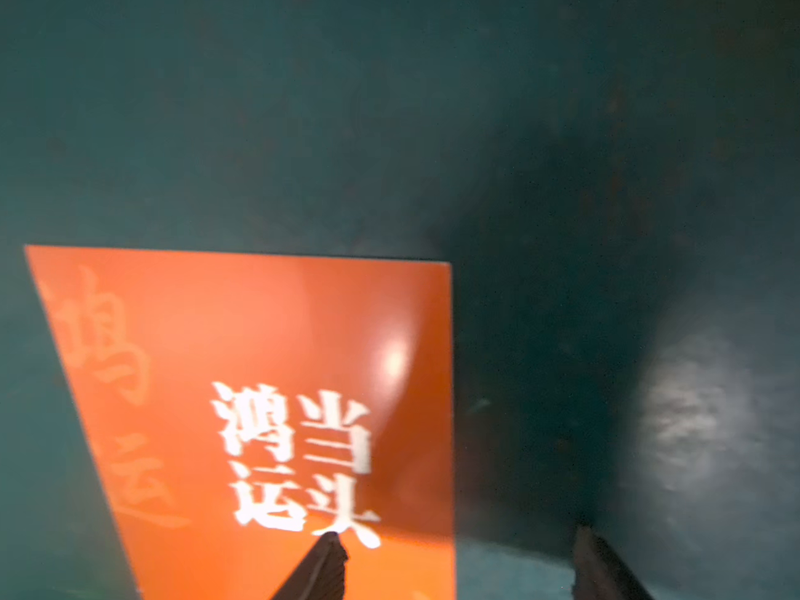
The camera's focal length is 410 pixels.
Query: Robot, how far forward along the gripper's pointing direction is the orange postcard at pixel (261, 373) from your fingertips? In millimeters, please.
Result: 19
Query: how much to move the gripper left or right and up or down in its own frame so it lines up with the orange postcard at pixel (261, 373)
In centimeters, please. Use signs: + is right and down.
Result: [-4.4, -3.5]
